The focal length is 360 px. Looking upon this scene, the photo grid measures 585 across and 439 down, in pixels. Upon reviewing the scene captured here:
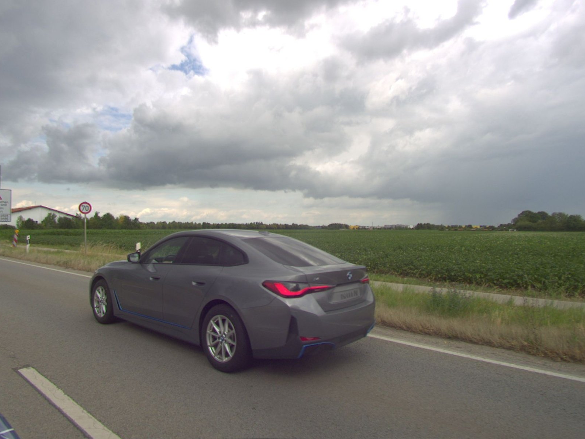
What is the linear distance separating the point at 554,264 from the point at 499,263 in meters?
1.90

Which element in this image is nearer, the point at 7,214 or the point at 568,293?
the point at 568,293

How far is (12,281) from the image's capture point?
9970mm

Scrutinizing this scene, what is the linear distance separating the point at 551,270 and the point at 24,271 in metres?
18.4

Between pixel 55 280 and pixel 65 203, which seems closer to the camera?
pixel 55 280

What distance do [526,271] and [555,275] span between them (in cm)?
90

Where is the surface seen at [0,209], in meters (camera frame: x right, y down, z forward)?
(-22.48, -0.76, 26.46)

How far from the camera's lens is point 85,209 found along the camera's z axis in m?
17.2

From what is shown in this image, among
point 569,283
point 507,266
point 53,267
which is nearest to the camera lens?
point 569,283

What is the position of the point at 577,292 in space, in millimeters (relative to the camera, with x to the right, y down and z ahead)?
(7604, 1909, 10396)

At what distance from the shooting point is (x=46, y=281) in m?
10.2

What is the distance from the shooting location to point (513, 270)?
12008 millimetres

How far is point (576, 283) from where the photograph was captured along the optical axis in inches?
424

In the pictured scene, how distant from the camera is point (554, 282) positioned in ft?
35.6

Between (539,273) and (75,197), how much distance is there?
62.6 ft

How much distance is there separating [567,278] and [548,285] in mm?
513

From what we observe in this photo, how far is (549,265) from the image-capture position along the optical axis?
1278cm

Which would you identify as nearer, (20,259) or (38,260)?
(38,260)

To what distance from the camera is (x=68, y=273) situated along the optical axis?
40.1 feet

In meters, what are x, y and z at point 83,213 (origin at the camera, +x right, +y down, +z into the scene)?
(-10.25, -0.29, 17.12)

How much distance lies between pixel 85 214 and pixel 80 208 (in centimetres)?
36

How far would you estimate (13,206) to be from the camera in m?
27.1

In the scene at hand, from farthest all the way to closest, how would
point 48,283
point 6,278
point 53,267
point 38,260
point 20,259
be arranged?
point 20,259
point 38,260
point 53,267
point 6,278
point 48,283
